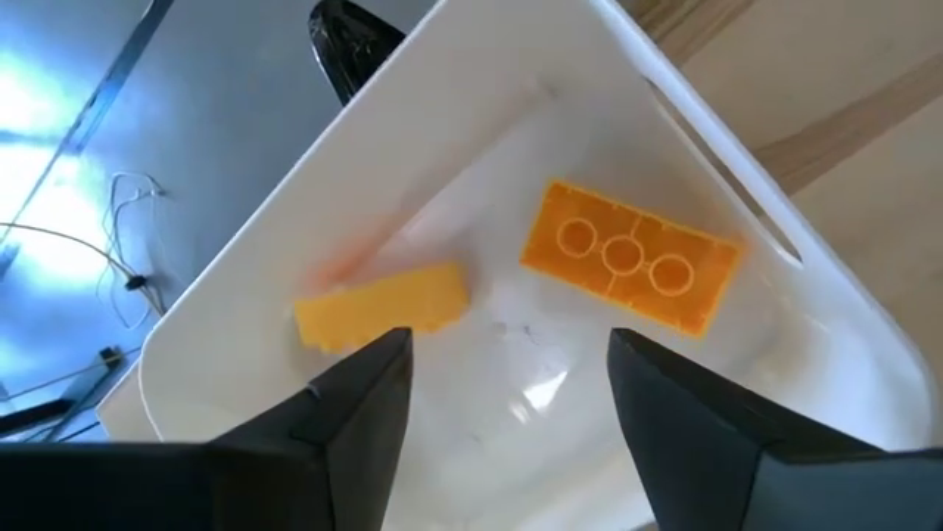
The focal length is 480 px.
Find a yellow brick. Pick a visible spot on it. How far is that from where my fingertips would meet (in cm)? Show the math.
Where the fingertips would meet: pixel (519, 353), depth ≈ 11.0 cm
Yellow brick: pixel (382, 307), depth ≈ 18.4 cm
Ahead = object depth − fingertip depth = 18.4 − 11.0 = 7.4 cm
Right of the fingertips ≈ -4.6 cm
Down from the fingertips ≈ -0.5 cm
Distance = √(ahead² + right² + down²) = √(7.4² + (-4.6)² + (-0.5)²) = 8.7 cm
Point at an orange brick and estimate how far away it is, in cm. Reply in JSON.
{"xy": [631, 273], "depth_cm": 15.6}
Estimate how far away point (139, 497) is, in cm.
3.5
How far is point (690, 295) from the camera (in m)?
0.150
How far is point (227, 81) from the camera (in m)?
1.322
